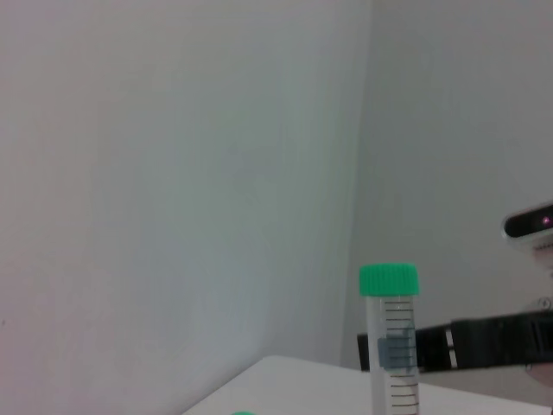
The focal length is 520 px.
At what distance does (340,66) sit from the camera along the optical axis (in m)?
1.023

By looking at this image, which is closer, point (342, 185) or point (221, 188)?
point (221, 188)

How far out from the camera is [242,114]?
70.3cm

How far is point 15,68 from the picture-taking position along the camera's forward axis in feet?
1.321

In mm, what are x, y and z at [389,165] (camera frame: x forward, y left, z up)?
(1139, -256, 96)

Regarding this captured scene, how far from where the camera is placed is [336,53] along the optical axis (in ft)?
3.270

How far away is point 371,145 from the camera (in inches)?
45.36

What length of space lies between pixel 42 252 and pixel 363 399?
45.2 cm

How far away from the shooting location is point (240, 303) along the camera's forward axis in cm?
74.3

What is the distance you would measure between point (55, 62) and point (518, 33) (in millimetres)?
926

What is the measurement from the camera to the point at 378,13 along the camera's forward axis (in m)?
1.141

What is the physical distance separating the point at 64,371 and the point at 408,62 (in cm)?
92.1

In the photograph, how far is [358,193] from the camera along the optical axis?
1165 millimetres

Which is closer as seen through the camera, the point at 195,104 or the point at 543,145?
the point at 195,104

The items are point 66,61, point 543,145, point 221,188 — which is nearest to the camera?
point 66,61

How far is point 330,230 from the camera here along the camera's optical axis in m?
1.051

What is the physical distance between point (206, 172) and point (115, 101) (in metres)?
0.167

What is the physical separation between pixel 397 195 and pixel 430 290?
0.689ft

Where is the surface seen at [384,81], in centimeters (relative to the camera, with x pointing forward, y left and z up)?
(113.7, -24.5, 27.6)

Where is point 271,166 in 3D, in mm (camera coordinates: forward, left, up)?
(796, -2, 66)

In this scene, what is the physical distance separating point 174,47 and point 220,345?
38.2 cm

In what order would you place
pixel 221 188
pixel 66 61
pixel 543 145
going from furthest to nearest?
pixel 543 145 > pixel 221 188 > pixel 66 61

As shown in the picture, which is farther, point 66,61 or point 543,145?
point 543,145
